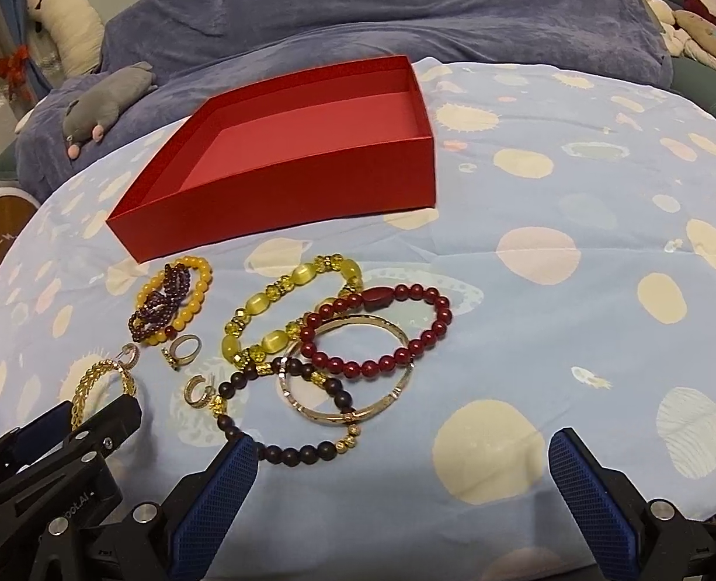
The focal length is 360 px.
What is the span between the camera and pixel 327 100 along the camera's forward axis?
15.12 inches

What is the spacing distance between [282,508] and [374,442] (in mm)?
49

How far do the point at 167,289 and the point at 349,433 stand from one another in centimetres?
15.5

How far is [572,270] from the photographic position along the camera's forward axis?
17.3 centimetres

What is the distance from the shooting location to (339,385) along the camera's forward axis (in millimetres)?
155

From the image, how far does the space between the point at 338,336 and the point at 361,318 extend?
0.014 meters

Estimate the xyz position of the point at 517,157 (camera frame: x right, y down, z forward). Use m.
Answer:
(0.121, -0.108, 0.252)

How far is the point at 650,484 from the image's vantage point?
95 millimetres

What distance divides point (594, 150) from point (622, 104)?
18.5 centimetres

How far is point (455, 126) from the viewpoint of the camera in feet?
0.976

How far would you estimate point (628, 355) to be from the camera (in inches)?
5.34

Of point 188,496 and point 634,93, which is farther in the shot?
point 634,93

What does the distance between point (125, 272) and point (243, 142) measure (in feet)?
0.614

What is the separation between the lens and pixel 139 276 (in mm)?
248

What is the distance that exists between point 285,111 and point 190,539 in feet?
1.418

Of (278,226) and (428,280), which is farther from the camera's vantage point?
(278,226)

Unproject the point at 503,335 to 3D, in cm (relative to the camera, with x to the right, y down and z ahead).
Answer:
(6.7, 2.0, 15.8)

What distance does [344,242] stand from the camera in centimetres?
21.8

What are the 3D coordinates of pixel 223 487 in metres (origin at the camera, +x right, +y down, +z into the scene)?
(-0.040, 0.053, 0.086)

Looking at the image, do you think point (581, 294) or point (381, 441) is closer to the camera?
point (381, 441)

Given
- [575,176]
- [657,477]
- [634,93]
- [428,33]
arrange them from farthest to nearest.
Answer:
[428,33], [634,93], [575,176], [657,477]

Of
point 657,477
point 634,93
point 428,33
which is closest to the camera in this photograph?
point 657,477

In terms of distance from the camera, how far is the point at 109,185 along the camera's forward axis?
42.1 centimetres
